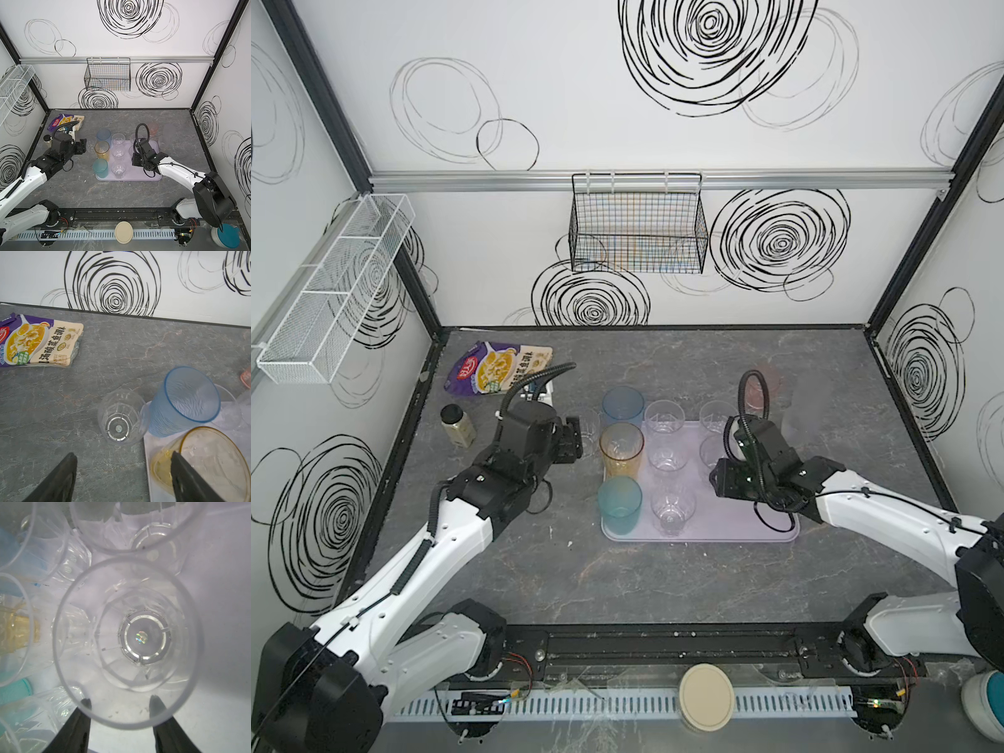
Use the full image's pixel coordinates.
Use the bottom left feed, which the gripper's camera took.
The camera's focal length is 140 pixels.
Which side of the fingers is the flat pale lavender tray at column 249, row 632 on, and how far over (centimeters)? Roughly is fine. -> right 11 cm
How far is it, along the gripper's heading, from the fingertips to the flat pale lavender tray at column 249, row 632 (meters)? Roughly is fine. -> 0.05 m
